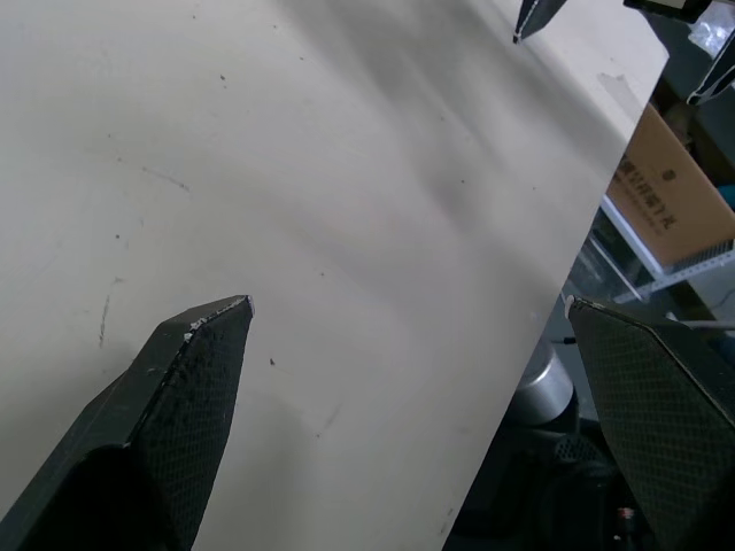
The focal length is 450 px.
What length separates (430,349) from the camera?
0.483ft

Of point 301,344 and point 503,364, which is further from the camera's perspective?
point 503,364

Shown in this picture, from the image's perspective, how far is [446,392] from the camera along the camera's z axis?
0.144 metres

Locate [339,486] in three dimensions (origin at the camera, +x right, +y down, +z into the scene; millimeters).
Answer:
(-7, 51, 111)

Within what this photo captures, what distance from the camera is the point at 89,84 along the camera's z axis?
11.6cm

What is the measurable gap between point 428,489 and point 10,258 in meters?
0.116

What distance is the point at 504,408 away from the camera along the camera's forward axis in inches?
6.19

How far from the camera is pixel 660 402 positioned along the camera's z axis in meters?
0.068

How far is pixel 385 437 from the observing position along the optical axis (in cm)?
12.5

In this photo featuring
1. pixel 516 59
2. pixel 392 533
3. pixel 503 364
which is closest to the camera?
pixel 392 533

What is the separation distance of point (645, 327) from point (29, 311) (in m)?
0.116

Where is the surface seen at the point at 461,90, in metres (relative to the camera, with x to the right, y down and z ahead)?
(0.047, -0.098, 0.231)

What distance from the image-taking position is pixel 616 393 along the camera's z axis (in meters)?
0.080

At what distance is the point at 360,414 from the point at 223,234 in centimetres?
6.1

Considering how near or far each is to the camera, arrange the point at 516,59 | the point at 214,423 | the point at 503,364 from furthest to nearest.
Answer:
the point at 516,59 > the point at 503,364 > the point at 214,423

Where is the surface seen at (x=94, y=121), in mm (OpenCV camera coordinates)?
(-70, -41, 114)

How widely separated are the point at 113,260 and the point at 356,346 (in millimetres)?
66

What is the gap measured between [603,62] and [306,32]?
1.165ft

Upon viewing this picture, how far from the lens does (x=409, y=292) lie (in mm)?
151

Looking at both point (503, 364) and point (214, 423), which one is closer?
point (214, 423)

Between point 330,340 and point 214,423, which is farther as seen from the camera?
point 330,340

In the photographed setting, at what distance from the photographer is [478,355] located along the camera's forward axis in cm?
15.9

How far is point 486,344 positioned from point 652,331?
0.093 meters
